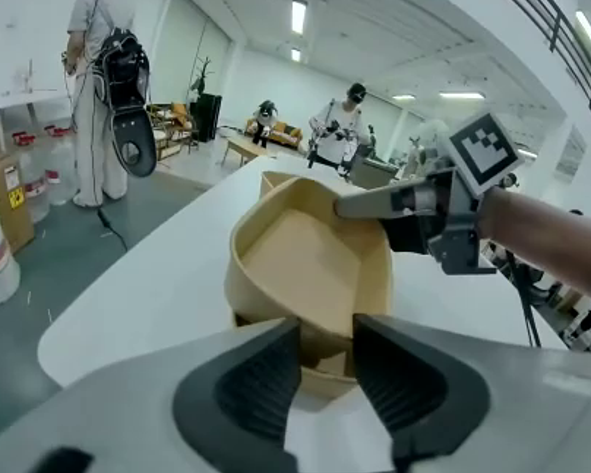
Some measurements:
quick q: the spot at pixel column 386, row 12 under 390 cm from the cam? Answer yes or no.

yes

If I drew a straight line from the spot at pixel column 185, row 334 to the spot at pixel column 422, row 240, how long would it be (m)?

roughly 0.261 m

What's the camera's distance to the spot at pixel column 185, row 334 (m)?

roughly 0.163 m

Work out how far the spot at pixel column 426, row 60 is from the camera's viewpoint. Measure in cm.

roughly 253.5 cm

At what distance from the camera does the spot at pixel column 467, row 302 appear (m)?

roughly 0.291 m

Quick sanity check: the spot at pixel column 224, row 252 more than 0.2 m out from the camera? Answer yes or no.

yes

